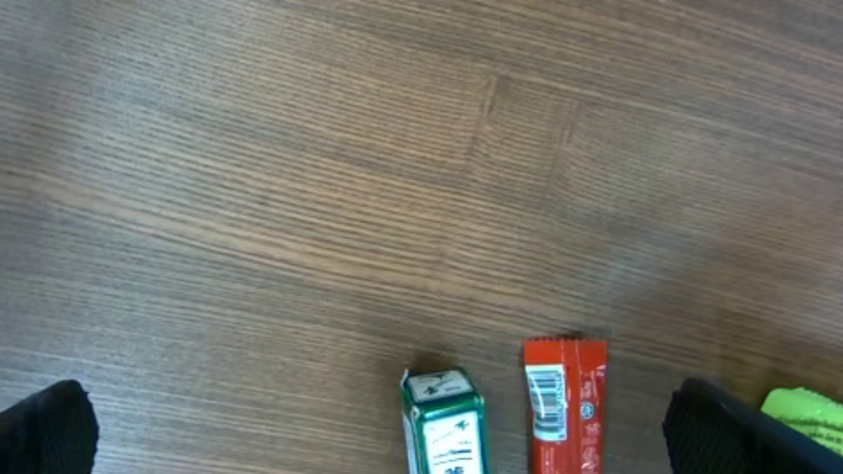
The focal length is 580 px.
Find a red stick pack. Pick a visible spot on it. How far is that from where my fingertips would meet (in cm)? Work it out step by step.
Where the fingertips would meet: at (378, 413), depth ≈ 9.5 cm
Red stick pack: at (564, 360), depth ≈ 24.7 cm
Forward = object depth - fingertip depth = 24.7 - 9.5 = 15.2 cm
Right of the fingertips ≈ 7.8 cm
Down from the fingertips ≈ 3.2 cm
Distance = √(forward² + right² + down²) = √(15.2² + 7.8² + 3.2²) = 17.4 cm
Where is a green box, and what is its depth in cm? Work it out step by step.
Location: (444, 405)
Edges: (408, 453), (486, 446)
Size in the image = √((486 - 408)² + (453 - 446)²) = 78 px
Actual size ≈ 3.1 cm
Distance from the camera = focal length × actual size / size in the image = 580 × 3.1 / 78 = 23.1 cm
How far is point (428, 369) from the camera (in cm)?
24.8
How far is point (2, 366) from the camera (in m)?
0.229
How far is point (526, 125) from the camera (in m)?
0.241
